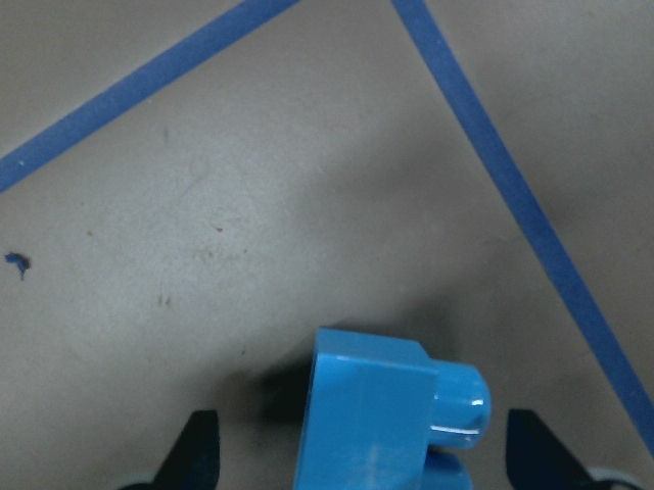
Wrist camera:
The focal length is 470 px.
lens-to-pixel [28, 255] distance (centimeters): 17
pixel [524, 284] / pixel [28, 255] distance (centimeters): 18
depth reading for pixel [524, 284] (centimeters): 17
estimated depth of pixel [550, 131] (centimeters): 17
